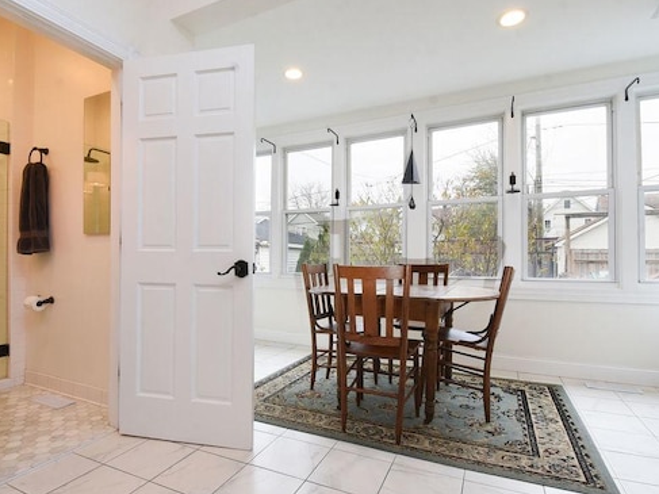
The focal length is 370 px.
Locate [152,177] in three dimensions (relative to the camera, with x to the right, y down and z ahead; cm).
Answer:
(-104, -40, 207)

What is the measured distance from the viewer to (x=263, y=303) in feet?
15.2

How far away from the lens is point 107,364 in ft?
7.95

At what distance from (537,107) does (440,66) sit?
106 centimetres

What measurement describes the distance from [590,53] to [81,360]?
4680mm

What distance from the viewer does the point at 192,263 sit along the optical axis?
6.58 feet

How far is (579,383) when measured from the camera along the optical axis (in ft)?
10.7

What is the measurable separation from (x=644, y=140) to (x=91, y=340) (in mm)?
4753

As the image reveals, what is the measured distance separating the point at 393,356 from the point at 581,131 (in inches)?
116

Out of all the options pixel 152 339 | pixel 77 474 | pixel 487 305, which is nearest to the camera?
pixel 77 474

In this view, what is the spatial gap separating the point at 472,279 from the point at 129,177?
3210 millimetres

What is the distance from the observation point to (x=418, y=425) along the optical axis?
91.8 inches

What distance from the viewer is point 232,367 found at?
1.94m

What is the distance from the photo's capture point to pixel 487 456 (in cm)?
199

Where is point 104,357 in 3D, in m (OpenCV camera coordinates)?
(-1.58, 0.78, 2.43)

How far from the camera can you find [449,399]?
9.09ft

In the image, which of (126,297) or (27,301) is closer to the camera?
(126,297)

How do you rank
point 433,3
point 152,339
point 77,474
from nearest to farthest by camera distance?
point 77,474, point 152,339, point 433,3

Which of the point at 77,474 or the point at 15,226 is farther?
the point at 15,226

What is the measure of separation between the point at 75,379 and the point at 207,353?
4.49 ft

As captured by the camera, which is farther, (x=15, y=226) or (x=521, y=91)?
(x=521, y=91)

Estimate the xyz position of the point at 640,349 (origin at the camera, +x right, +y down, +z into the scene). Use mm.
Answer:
(2556, 860, 3283)

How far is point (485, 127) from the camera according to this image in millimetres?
3933
